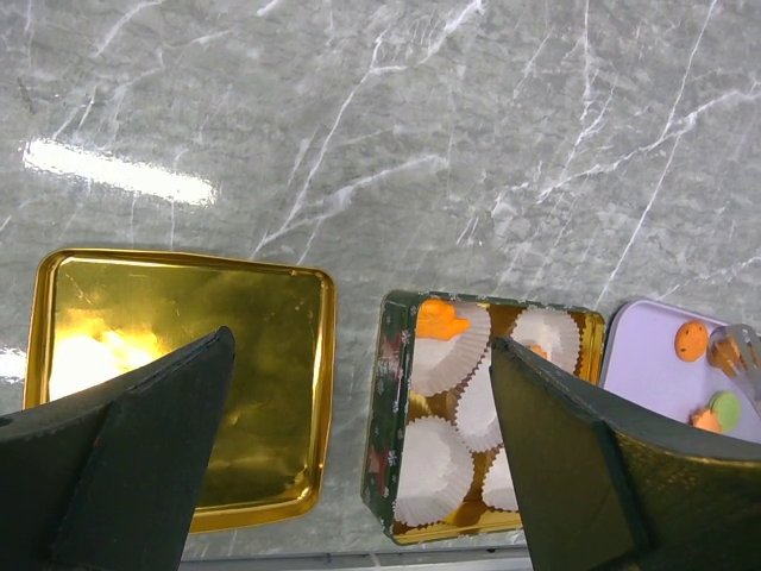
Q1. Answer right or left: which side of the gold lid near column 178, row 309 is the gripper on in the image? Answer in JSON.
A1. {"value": "right"}

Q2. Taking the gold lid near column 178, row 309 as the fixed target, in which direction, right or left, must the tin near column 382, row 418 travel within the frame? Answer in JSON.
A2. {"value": "left"}

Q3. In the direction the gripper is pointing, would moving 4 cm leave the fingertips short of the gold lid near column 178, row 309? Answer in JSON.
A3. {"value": true}

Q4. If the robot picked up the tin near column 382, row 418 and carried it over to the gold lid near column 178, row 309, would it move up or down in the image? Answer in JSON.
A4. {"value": "up"}

